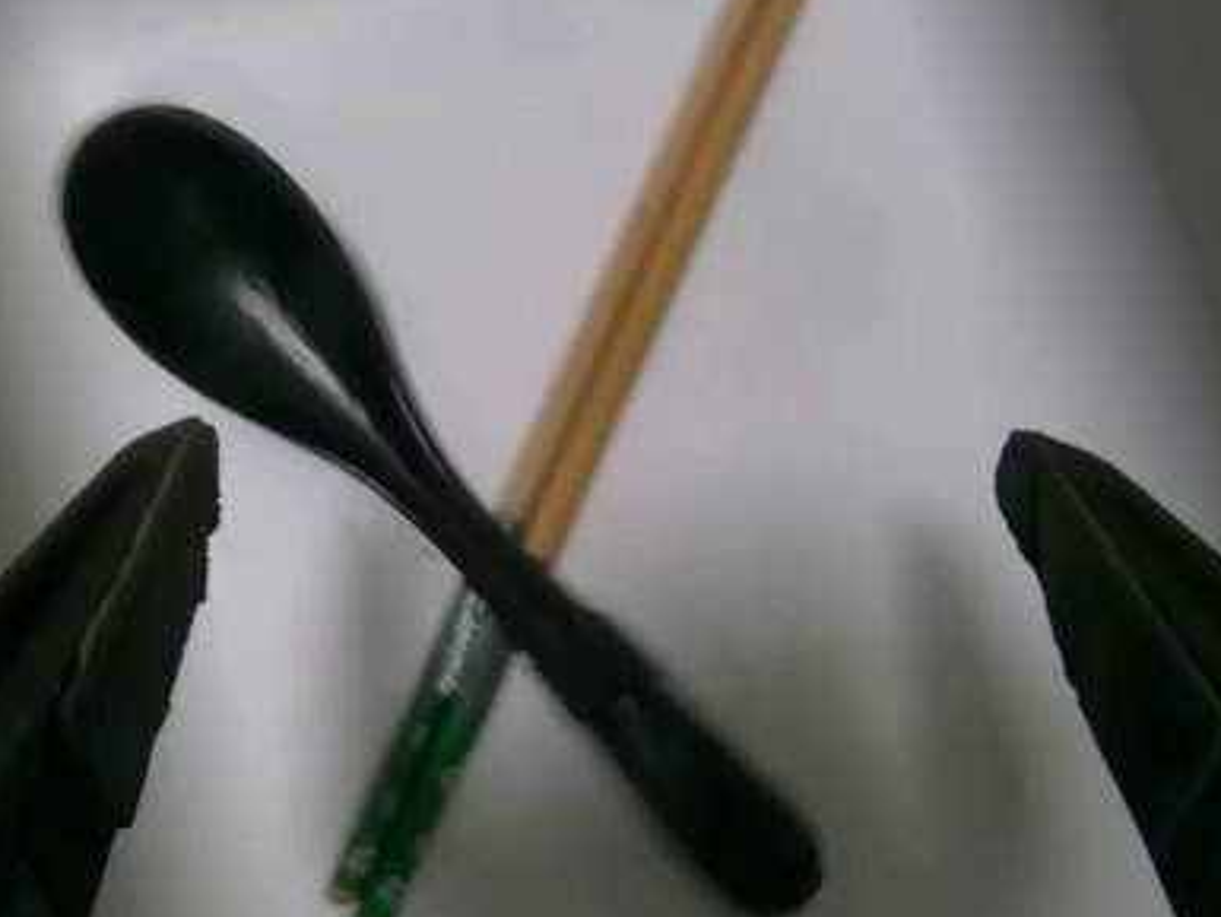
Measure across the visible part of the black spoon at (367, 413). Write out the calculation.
Actual size ~ 18.0 cm
Endpoints: (88, 134), (821, 867)
Apparent size = sqrt((821 - 88)**2 + (867 - 134)**2) = 1037 px
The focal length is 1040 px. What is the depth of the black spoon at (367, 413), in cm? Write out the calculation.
Depth = focal length * actual size / apparent size = 1040 * 18.0 / 1037 = 18.1 cm
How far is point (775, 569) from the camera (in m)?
0.19
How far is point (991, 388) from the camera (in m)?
0.20
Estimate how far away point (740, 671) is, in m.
0.19
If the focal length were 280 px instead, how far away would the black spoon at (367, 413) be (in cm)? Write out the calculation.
Depth = focal length * actual size / apparent size = 280 * 18.0 / 1037 = 4.9 cm
